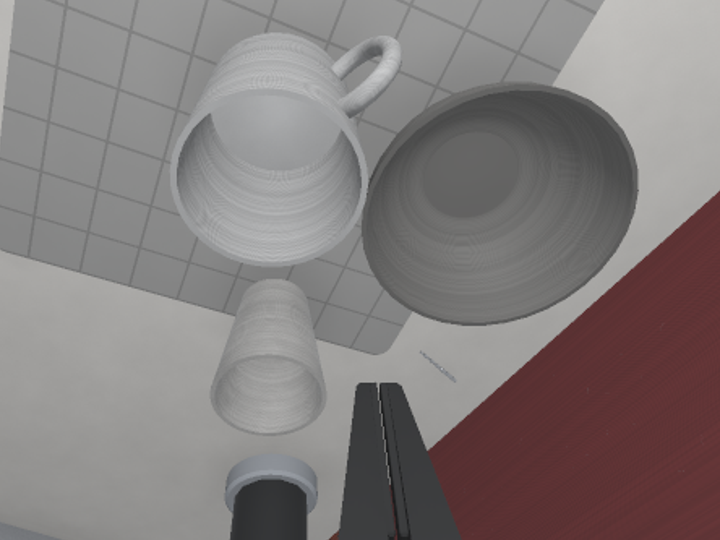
Query: Determine the distance from the mug @ (x=278, y=148) to the bowl @ (x=498, y=203). Answer in m. Round it. Leave out the unit.
Result: 0.16
Query: Is the bowl @ (x=498, y=203) in excess of 0.27 m from the lens?
Result: yes
Query: From where the camera stands, is the cup @ (x=270, y=381) or the surface at (x=57, y=72) closer?
Result: surface at (x=57, y=72)
